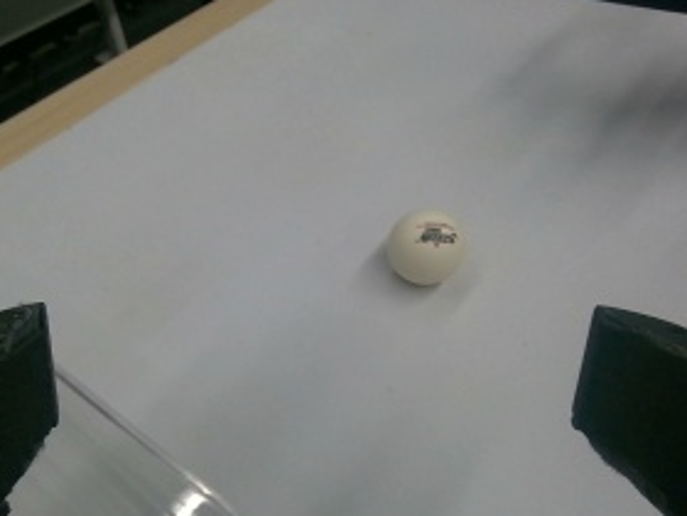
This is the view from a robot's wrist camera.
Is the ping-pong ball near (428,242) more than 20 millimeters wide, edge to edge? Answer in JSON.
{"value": true}
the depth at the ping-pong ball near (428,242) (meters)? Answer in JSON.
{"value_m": 0.27}
